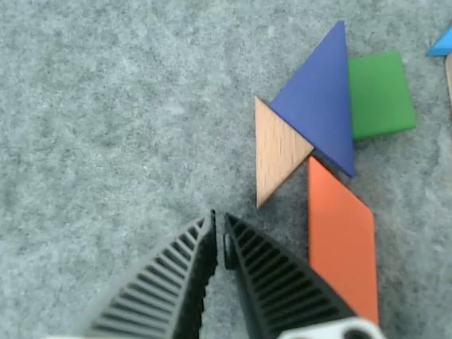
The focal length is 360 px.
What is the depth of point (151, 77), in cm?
15.1
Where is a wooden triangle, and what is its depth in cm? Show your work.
Location: (276, 148)
Endpoints: (255, 152), (312, 151)
Apparent size = sqrt((312 - 255)^2 + (152 - 151)^2) = 57 px
Physical size: about 2.1 cm
Distance = focal length * physical size / apparent size = 360 * 2.1 / 57 = 13.3 cm
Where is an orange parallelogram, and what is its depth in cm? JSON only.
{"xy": [341, 236], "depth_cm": 12.8}
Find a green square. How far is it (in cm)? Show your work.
Location: (383, 93)
Endpoints: (369, 55), (386, 133)
Apparent size = sqrt((386 - 369)^2 + (133 - 55)^2) = 80 px
Physical size: about 3.2 cm
Distance = focal length * physical size / apparent size = 360 * 3.2 / 80 = 14.4 cm
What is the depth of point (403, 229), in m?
0.14
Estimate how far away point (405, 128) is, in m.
0.14
